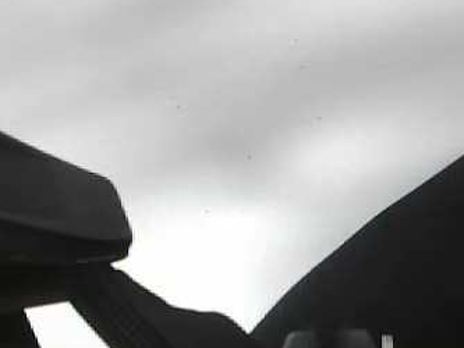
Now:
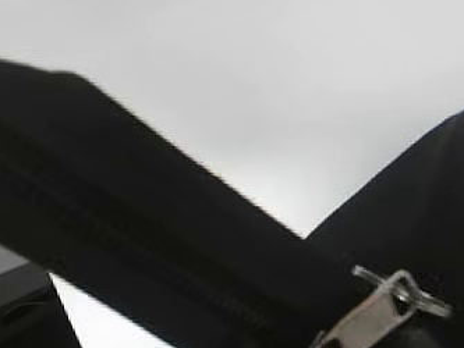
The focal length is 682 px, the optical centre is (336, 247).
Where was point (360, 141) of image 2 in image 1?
[370, 96]
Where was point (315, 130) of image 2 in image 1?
[314, 78]
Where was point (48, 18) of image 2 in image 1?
out of view
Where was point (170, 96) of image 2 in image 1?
[132, 25]
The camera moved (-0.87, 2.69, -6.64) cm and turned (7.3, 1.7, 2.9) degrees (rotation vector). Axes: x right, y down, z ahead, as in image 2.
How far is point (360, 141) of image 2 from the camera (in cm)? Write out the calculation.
Same point in image 1: (370, 96)
Lens distortion: small
Without the rotation = (370, 96) rotated by (-7.3, -1.7, -2.9) degrees = (344, 184)
Shift in y = 184 - 141 = 43 px
Pixels from centre = 184 - 247 = -63 px
Depth = (focal length · move down - pixels from centre · move ahead) / shift = (682 · 2.69 - (-63) · (-6.64)) / 43 = (1834.58 - 418.32) / 43 = 1416.26 / 43 = 32.9 cm
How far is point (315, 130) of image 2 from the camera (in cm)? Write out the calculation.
Same point in image 1: (314, 78)
Lens distortion: small
Without the rotation = (314, 78) rotated by (-7.3, -1.7, -2.9) degrees = (288, 169)
Shift in y = 169 - 130 = 39 px
Pixels from centre = 169 - 247 = -78 px
Depth = (focal length · move down - pixels from centre · move ahead) / shift = (682 · 2.69 - (-78) · (-6.64)) / 39 = (1834.58 - 517.92) / 39 = 1316.66 / 39 = 33.8 cm
